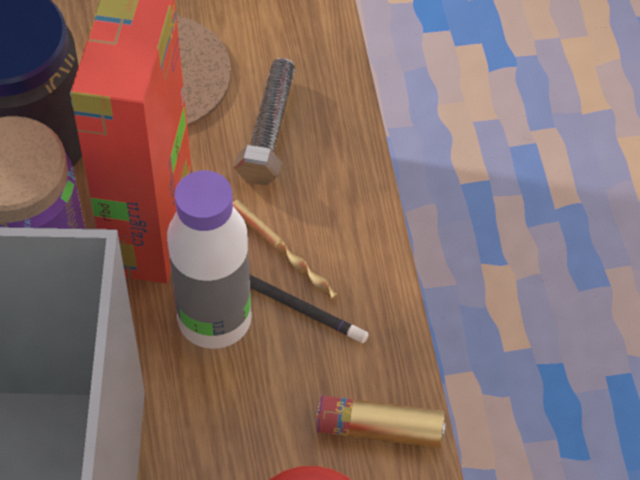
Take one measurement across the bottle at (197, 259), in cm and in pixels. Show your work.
Physical span: about 4.2 cm
Edge pixels: (170, 262), (247, 256)
Span in the image = sqrt((247 - 170)^2 + (262 - 256)^2) = 77 px
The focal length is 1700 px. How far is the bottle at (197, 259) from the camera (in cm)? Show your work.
Distance from the camera = focal length * physical span / span in the image = 1700 * 4.2 / 77 = 92.7 cm
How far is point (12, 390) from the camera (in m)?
0.96
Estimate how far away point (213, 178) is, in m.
0.90
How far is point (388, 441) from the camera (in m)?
0.95
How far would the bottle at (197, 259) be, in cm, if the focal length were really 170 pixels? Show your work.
Distance from the camera = focal length * physical span / span in the image = 170 * 4.2 / 77 = 9.3 cm
